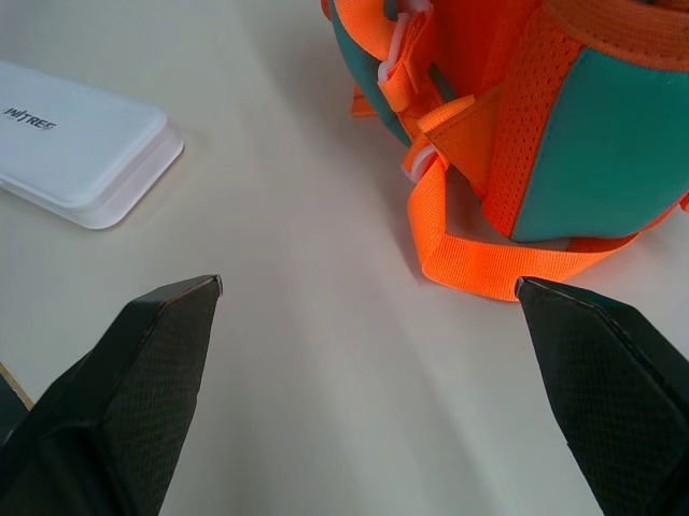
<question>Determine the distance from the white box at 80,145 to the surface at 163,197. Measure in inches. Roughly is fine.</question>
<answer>Looks like 2in.</answer>
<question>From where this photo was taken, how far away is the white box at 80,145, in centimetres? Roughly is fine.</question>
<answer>Roughly 21cm.</answer>
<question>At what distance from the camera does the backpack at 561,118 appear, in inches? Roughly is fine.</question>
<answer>Approximately 5in.</answer>
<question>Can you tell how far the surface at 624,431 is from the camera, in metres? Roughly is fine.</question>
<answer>0.06m or so.</answer>
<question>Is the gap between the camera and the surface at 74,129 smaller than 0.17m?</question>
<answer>no</answer>
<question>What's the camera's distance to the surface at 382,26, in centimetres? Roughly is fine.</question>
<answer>It's 16cm away.</answer>
